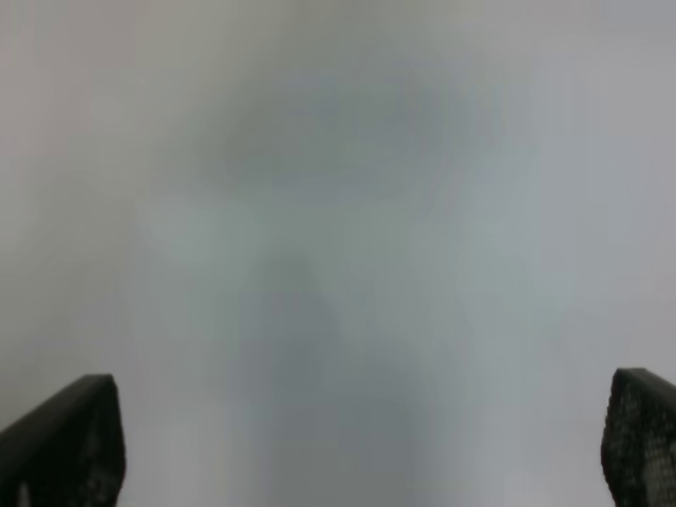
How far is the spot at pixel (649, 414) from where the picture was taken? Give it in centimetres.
Around 10.4 centimeters

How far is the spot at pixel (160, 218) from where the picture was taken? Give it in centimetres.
Around 30.6 centimeters

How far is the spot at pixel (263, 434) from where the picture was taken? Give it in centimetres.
Around 27.8 centimeters

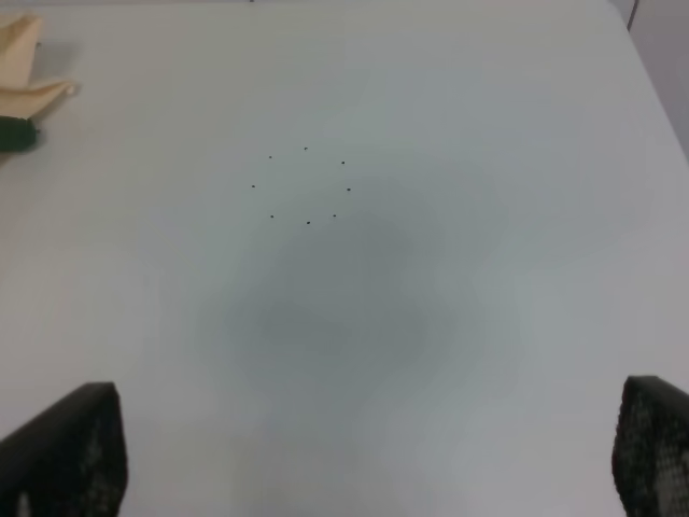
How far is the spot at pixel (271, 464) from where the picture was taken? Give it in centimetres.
Around 34.8 centimeters

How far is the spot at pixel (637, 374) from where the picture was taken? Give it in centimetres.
Around 37.5 centimeters

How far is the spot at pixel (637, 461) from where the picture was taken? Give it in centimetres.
Around 11.2 centimeters

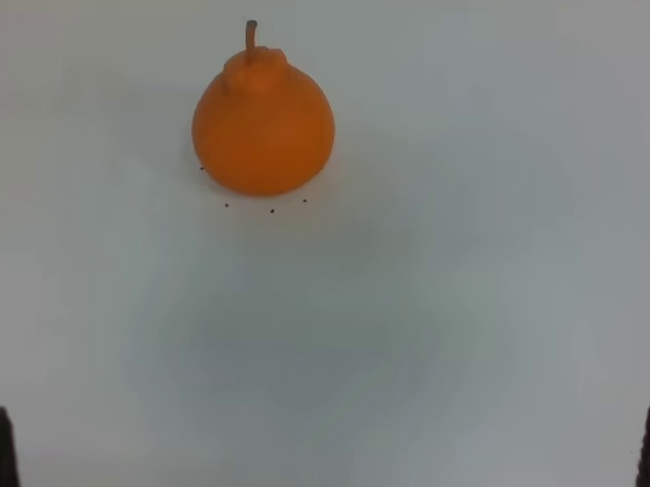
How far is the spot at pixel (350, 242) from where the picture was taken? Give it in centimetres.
Around 44.9 centimeters

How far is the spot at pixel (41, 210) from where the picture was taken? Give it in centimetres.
Around 48.0 centimeters

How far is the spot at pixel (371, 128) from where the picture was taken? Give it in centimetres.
Around 51.1 centimeters

